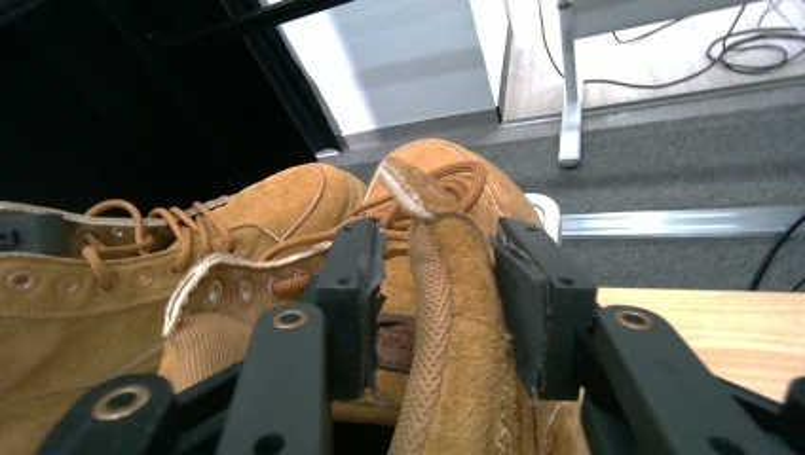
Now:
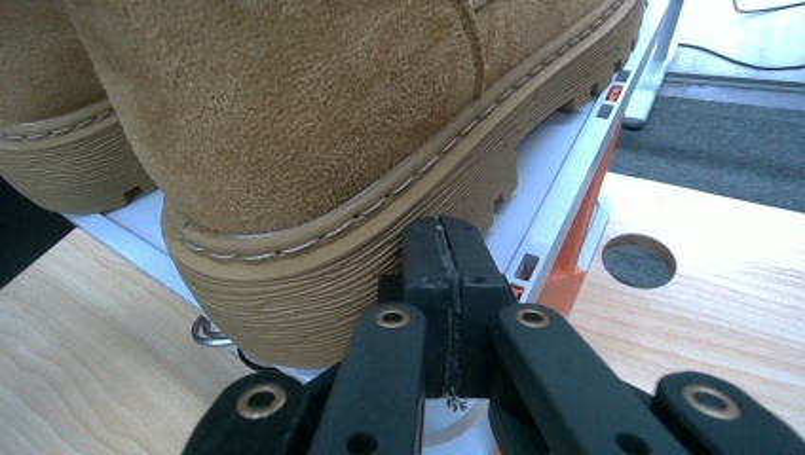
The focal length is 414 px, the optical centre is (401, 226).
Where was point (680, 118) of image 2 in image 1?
[608, 147]
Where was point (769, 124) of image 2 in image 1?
[682, 133]
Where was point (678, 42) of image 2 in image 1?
[583, 81]
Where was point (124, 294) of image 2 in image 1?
out of view
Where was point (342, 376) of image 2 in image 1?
on the gripper
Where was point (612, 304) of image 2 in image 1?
hidden
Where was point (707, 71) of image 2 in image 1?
[615, 99]
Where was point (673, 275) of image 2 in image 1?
hidden
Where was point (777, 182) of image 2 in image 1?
[708, 185]
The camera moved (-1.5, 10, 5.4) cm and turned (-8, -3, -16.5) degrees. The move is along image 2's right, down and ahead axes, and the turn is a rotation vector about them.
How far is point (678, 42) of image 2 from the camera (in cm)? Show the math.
In image 1: (583, 81)
Lens distortion: small
Corrected for the turn = (583, 81) rotated by (8, 3, 16.5) degrees = (665, 75)
Disparity in y = 75 - 42 = 33 px
Pixels from centre = 75 - 226 = -151 px
Depth = (focal length × move down - pixels from centre × move ahead) / disparity = (414 × 10 - (-151) × 5.4) / 33 = (4140 - (-815.4)) / 33 = 4955.4 / 33 = 150.2 cm
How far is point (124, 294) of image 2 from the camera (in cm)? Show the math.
In image 1: out of view, so can't triangulate
Depth by eye ≈ 39.3 cm
